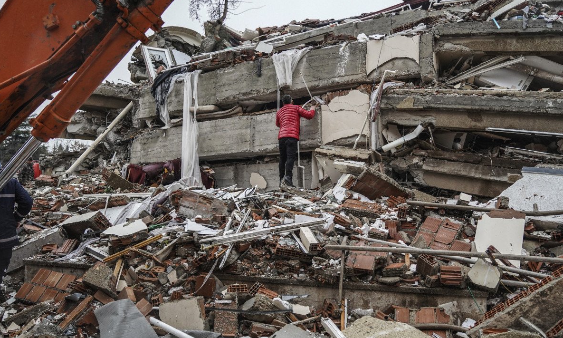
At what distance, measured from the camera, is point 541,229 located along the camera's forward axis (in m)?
4.89

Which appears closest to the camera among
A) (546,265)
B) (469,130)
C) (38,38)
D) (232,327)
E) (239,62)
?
(38,38)

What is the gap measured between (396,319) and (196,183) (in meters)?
6.31

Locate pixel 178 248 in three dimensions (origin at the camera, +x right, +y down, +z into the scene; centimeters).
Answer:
(-130, 101, 466)

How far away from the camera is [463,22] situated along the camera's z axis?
7299 mm

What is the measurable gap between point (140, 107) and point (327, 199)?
24.2 feet

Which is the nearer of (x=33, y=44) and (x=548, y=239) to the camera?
(x=33, y=44)

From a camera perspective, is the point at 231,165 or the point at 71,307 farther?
the point at 231,165

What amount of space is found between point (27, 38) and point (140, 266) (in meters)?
2.83

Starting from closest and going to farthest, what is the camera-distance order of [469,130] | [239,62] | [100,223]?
1. [100,223]
2. [469,130]
3. [239,62]

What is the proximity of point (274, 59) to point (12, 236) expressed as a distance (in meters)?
6.34

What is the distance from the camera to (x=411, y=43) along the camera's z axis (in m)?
7.50

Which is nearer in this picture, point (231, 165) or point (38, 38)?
point (38, 38)

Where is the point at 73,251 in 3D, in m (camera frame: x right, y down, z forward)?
(-2.90, 1.15, 5.13)

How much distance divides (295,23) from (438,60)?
5708mm

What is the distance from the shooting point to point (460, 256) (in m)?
3.70

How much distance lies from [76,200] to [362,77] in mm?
6234

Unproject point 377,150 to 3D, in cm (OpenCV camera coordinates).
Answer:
(191, -36, 748)

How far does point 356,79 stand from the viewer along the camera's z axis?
7.92m

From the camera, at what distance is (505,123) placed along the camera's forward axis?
654cm

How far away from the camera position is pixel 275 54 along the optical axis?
28.8 ft

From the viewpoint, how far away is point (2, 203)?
4.03 m

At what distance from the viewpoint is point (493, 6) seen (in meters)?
7.65
